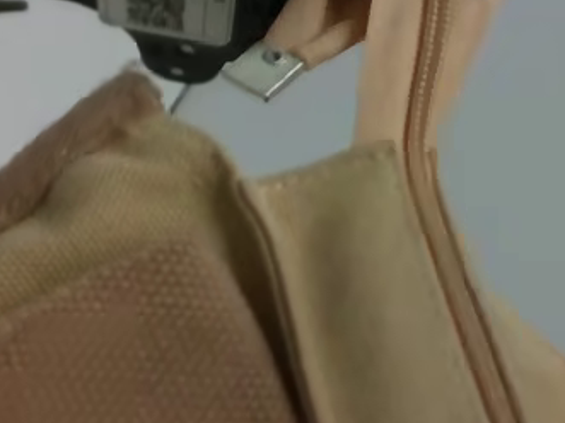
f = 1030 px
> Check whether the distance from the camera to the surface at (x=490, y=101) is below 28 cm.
no
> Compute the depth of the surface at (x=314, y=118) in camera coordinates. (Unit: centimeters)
Somewhere near 68.9 cm.
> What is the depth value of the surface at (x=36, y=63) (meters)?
The camera is 0.706 m from the surface at (x=36, y=63).
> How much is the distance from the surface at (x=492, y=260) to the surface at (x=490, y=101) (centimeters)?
Close to 9.8 cm.
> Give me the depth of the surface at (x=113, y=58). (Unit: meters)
0.734 m, roughly.
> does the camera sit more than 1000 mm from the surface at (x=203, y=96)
no
